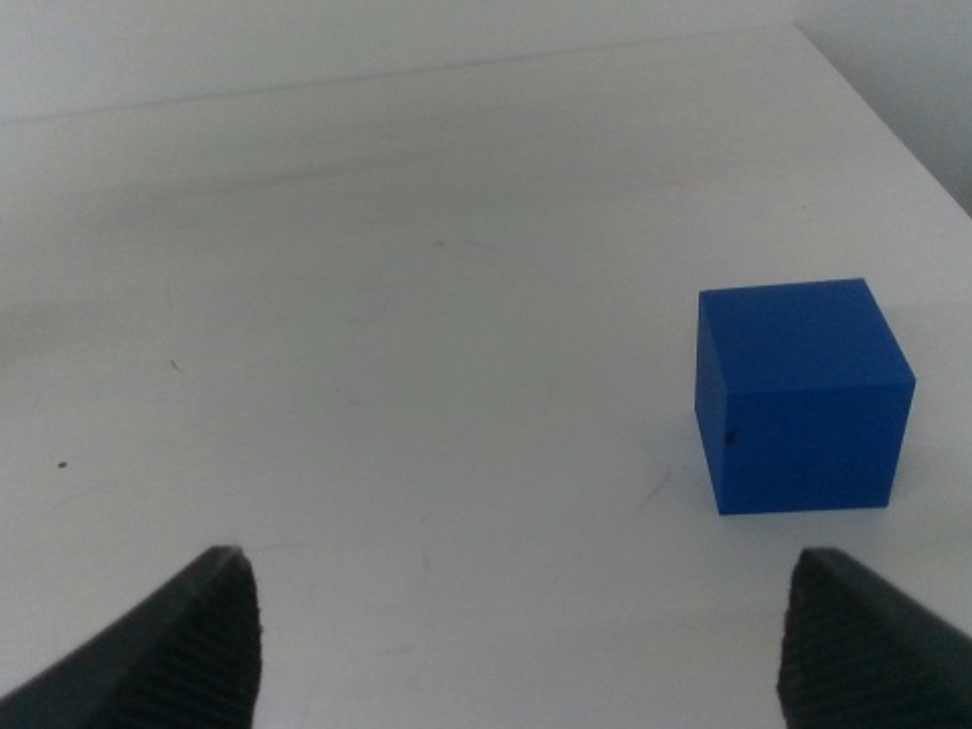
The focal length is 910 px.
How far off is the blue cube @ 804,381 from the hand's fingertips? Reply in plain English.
From the fingertips, the distance to the blue cube @ 804,381 comes to 163 millimeters.
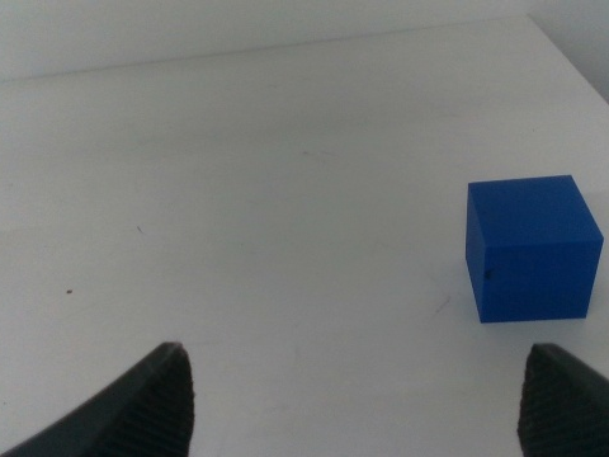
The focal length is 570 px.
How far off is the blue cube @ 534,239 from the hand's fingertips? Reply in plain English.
From the fingertips, the distance to the blue cube @ 534,239 comes to 163 millimeters.
